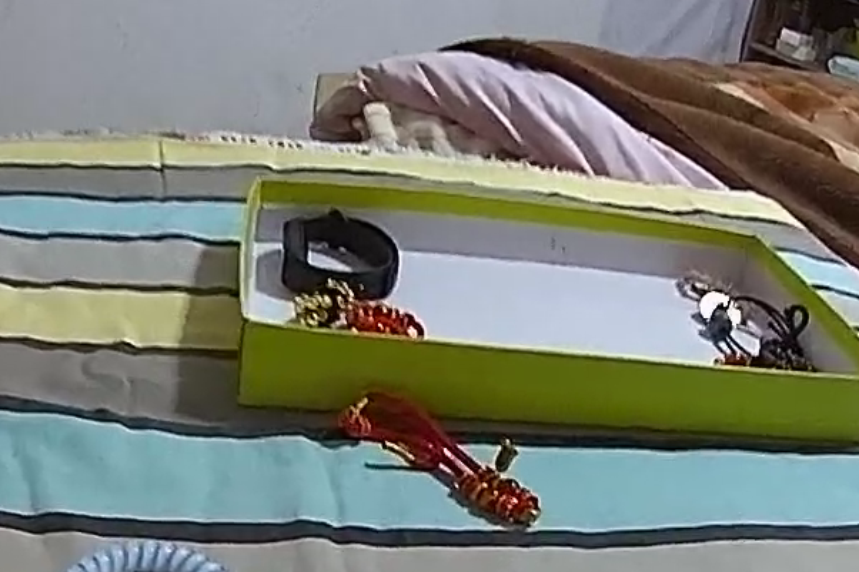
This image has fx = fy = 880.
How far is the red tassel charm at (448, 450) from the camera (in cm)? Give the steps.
Actual span ≈ 7.3 cm
Endpoints: (361, 399), (540, 505)
Span in the image = sqrt((540 - 361)^2 + (505 - 399)^2) = 208 px
Depth = focal length * actual span / span in the image = 880 * 7.3 / 208 = 30.9 cm
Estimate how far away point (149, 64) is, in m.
1.331
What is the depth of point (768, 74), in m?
1.081
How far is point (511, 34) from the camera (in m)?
1.739
